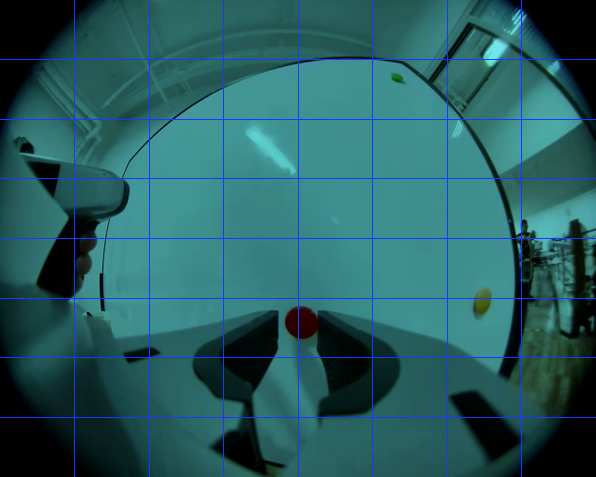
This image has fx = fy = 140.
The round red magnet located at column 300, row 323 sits 96 millimetres from the camera.
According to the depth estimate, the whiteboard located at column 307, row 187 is 138 millimetres from the camera.
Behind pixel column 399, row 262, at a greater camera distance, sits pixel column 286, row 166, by 40 millimetres.
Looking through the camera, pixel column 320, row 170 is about 139 millimetres away.
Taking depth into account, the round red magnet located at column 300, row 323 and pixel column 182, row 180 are 276 millimetres apart.
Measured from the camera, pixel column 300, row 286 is 123 millimetres away.
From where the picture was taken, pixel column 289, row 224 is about 135 millimetres away.
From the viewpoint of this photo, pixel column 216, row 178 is 168 millimetres away.
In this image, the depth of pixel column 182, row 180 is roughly 188 millimetres.
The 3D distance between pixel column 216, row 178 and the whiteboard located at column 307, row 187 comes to 130 millimetres.
